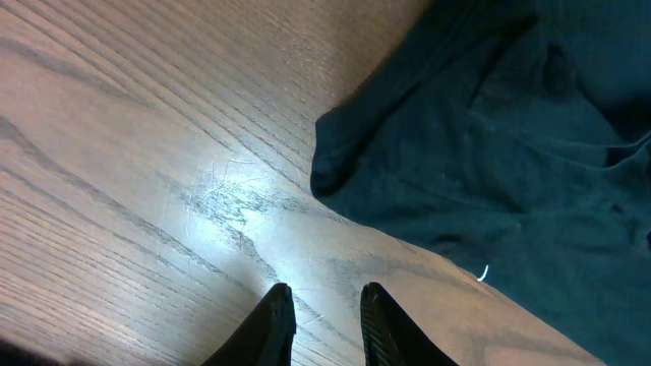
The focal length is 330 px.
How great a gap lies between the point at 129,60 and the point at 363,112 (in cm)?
13.8

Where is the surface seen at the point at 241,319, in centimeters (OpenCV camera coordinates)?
(-6.0, 9.5, 23.0)

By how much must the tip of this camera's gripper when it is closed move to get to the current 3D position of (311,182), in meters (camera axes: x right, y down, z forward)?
(-0.009, -0.034, 0.111)

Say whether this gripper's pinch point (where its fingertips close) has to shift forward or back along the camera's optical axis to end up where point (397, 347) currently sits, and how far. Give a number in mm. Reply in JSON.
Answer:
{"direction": "back", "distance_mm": 33}

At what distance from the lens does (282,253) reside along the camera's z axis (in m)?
0.219

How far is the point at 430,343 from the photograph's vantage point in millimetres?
64

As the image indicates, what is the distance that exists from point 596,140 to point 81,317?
14.13 inches

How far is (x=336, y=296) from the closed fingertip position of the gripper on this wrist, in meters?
0.139

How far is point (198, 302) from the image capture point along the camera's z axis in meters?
0.226

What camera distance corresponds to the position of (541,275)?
226mm

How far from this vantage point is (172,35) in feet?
0.609

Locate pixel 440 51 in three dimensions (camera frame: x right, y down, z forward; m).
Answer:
(0.065, -0.076, 0.189)

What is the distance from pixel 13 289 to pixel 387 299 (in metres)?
0.269

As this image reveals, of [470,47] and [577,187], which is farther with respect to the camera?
[577,187]

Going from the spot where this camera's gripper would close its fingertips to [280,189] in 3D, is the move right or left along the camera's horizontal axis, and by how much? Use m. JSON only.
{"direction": "left", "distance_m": 0.029}

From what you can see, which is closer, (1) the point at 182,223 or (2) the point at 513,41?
(2) the point at 513,41

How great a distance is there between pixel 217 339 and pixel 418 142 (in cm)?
19.3

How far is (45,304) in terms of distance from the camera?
8.81 inches

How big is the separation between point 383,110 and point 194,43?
11.5 centimetres

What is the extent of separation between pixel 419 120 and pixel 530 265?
0.128 metres

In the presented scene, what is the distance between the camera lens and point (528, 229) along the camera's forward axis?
21.7cm

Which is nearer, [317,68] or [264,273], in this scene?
[317,68]

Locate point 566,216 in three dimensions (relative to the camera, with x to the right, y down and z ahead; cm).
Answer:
(15.6, 2.1, 21.5)

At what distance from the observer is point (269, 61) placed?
0.190 meters

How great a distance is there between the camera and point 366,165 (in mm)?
203
